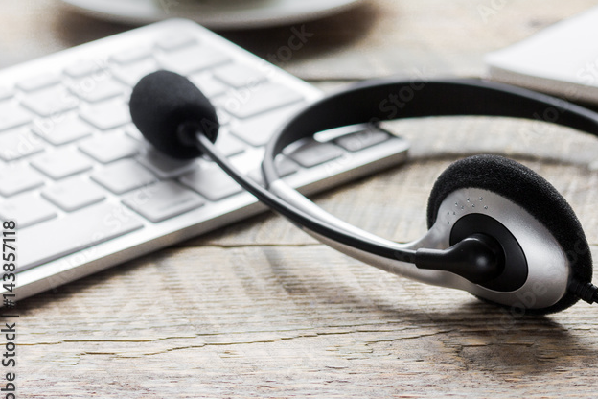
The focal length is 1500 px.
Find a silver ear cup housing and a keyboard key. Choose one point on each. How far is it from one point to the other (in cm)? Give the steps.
Silver ear cup housing: at (528, 241), depth ≈ 45.0 cm
Keyboard key: at (163, 200), depth ≈ 50.9 cm
Gap in the image plane ≈ 12.2 cm
Depth gap = 50.9 − 45.0 = 5.9 cm
Straight-line distance = √(gap in the image plane² + depth gap²) = √(12.2² + 5.9²) = 13.6 cm
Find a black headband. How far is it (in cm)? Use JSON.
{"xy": [436, 105], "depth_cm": 57.0}
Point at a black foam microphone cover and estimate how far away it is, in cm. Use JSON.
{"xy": [172, 113], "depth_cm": 51.4}
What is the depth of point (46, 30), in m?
0.657
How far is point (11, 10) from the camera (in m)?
0.677
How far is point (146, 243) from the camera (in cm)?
49.1
